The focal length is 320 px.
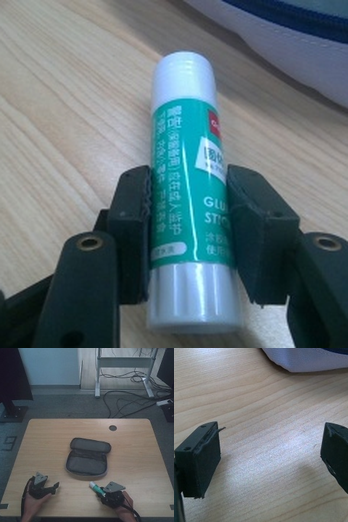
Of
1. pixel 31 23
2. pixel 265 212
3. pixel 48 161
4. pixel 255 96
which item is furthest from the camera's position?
pixel 31 23

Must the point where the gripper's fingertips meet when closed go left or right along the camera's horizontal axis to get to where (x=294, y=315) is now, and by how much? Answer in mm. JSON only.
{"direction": "right", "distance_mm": 22}

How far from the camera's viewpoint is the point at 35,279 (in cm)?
10.0

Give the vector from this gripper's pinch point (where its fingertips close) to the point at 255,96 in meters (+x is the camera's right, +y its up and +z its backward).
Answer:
(0.033, 0.042, -0.032)

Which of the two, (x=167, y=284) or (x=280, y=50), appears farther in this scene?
(x=280, y=50)

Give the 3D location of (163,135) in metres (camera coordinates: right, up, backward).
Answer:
(-0.003, 0.012, -0.098)

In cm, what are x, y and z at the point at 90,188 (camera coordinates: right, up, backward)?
(-3.2, -0.6, -11.8)

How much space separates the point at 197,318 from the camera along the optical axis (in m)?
0.071

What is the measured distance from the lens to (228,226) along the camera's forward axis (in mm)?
86

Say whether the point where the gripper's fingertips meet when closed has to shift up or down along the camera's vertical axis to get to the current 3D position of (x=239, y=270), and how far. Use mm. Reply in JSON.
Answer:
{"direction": "down", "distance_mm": 18}

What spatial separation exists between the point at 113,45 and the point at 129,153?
7.1 cm

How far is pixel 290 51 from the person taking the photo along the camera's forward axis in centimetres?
12.6

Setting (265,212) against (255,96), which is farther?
(255,96)

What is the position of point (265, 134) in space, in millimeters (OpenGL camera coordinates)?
(38, 17, -133)

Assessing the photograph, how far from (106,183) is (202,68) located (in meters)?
0.057

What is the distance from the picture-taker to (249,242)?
7.6 centimetres

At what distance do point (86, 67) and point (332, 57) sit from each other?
109mm

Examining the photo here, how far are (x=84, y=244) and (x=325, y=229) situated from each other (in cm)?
8.4

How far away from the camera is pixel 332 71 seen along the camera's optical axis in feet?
0.400

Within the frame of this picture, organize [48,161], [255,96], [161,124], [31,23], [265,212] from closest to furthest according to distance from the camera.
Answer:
1. [265,212]
2. [161,124]
3. [48,161]
4. [255,96]
5. [31,23]

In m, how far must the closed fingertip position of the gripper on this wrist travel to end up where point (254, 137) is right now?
0.041

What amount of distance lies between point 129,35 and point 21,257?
0.409ft

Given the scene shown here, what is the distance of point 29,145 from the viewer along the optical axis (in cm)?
12.9

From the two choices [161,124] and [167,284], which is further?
[161,124]

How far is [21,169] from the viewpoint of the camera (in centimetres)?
12.3

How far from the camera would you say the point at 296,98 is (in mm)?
144
